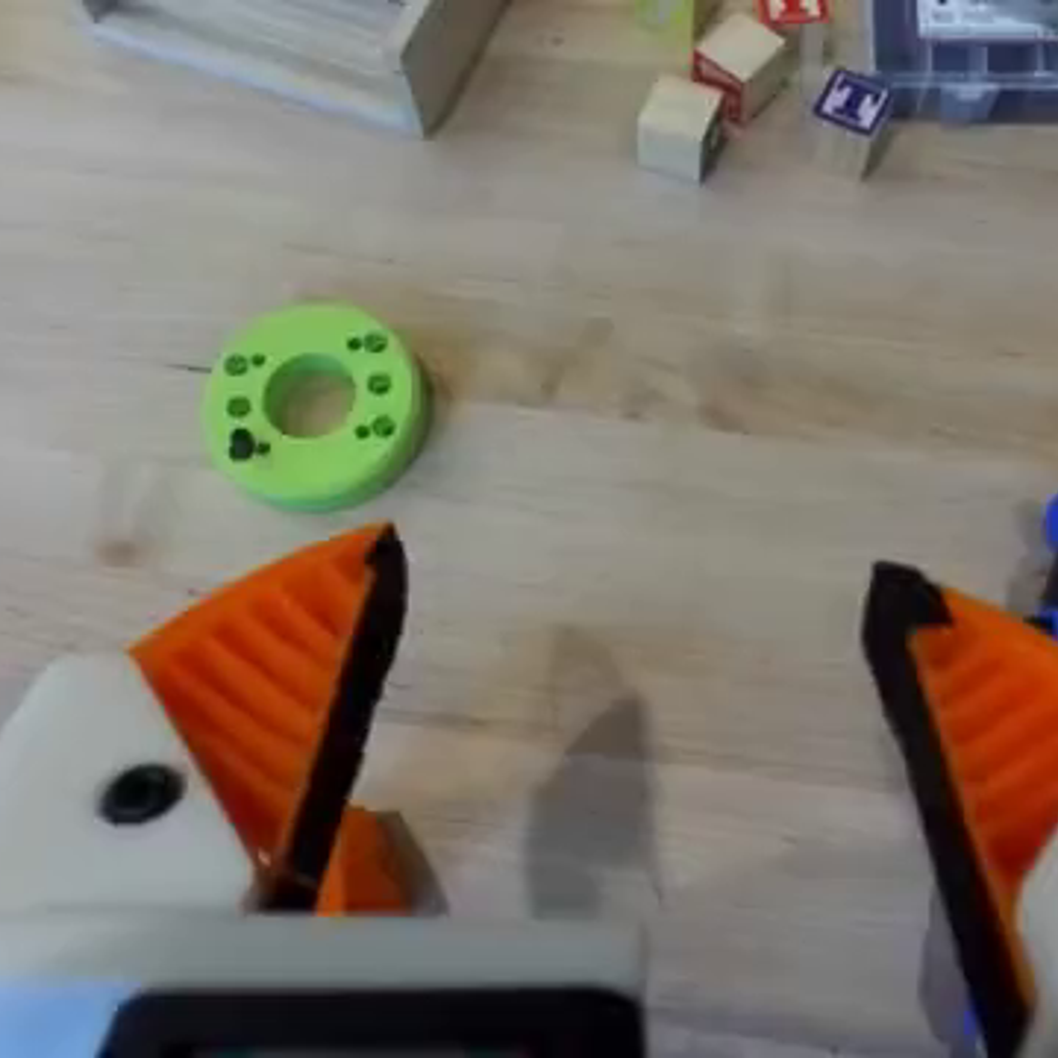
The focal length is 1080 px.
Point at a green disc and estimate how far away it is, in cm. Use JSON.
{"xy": [301, 348], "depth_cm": 44.1}
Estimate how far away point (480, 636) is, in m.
0.420
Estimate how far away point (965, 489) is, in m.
0.435
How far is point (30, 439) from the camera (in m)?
0.453
